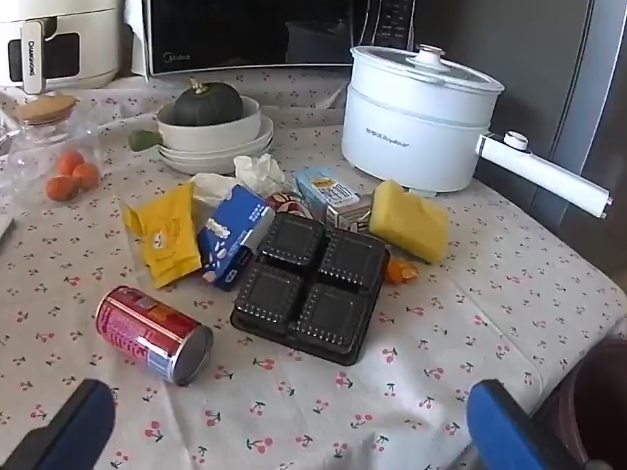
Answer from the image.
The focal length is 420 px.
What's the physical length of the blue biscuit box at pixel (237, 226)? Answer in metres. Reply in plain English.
The longest side of the blue biscuit box at pixel (237, 226) is approximately 0.092 m.
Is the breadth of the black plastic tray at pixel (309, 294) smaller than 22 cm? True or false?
True.
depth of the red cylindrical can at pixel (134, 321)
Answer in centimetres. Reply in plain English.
The distance from the camera to the red cylindrical can at pixel (134, 321) is 29.7 cm.
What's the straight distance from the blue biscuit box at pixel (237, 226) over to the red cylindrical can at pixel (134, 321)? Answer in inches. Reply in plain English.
distance from the blue biscuit box at pixel (237, 226) to the red cylindrical can at pixel (134, 321) is roughly 5.4 in
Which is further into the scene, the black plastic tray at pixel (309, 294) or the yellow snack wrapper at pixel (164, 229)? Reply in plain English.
For the black plastic tray at pixel (309, 294) versus the yellow snack wrapper at pixel (164, 229), the deeper object is the yellow snack wrapper.
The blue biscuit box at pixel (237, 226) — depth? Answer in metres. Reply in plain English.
Measured from the camera, the blue biscuit box at pixel (237, 226) is 0.389 m away.
